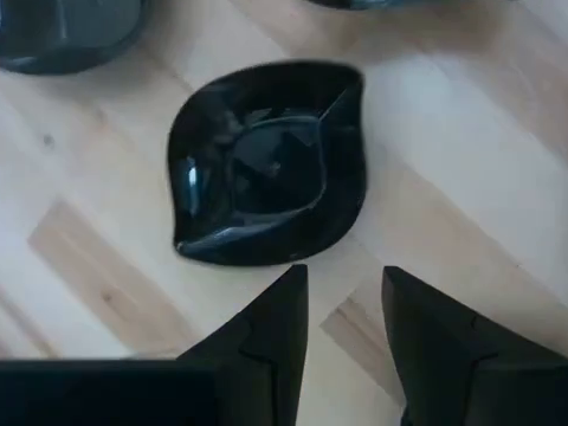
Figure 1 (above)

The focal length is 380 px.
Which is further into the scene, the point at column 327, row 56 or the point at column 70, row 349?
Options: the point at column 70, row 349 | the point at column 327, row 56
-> the point at column 70, row 349
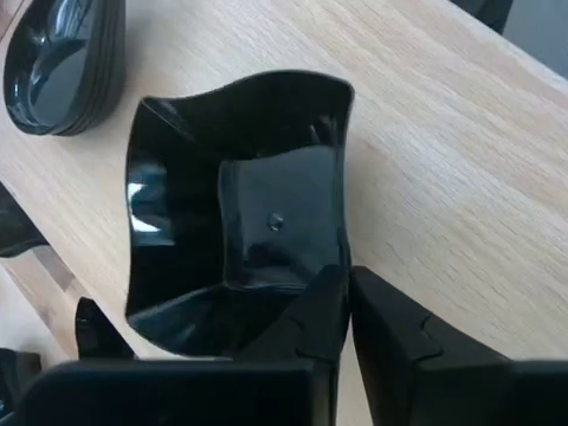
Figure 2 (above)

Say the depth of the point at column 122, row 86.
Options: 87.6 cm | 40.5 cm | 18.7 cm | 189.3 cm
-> 18.7 cm
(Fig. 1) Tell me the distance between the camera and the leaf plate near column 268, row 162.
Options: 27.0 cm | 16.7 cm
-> 16.7 cm
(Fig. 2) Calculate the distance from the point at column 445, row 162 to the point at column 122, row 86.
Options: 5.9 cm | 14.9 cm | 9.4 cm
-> 14.9 cm
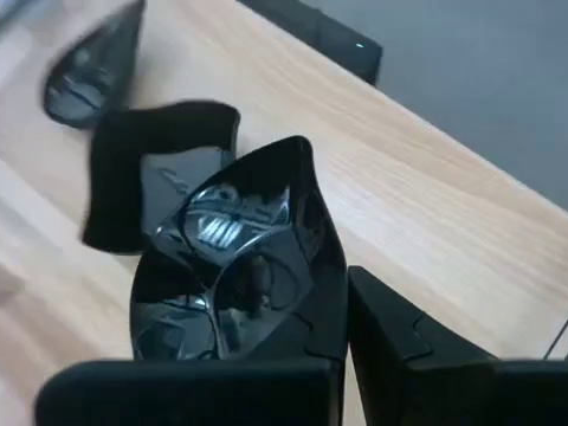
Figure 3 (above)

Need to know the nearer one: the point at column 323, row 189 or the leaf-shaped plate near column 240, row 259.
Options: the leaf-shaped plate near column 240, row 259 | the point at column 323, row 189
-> the leaf-shaped plate near column 240, row 259
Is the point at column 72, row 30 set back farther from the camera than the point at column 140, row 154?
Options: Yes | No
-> Yes
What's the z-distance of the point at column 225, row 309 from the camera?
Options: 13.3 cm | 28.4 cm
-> 13.3 cm
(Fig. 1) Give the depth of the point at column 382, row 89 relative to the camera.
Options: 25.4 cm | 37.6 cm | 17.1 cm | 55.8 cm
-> 17.1 cm
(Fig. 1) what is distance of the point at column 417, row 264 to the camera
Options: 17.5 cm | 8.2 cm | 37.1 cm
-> 17.5 cm
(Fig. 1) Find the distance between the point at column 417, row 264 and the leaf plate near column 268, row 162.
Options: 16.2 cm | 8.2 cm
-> 8.2 cm
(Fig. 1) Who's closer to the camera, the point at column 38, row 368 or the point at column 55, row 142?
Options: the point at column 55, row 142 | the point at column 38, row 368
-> the point at column 38, row 368
